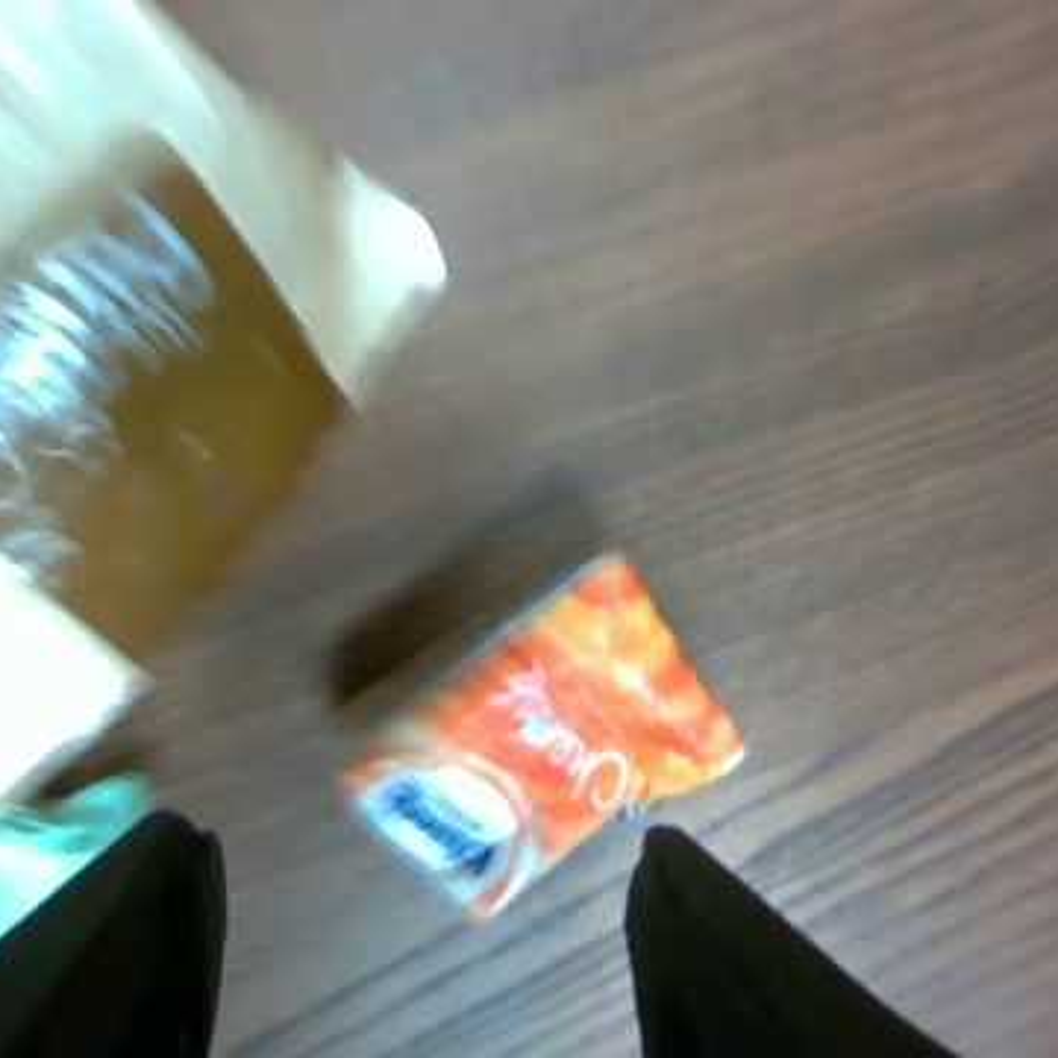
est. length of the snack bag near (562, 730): 7.2 centimeters.
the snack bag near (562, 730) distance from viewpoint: 19.3 centimeters.
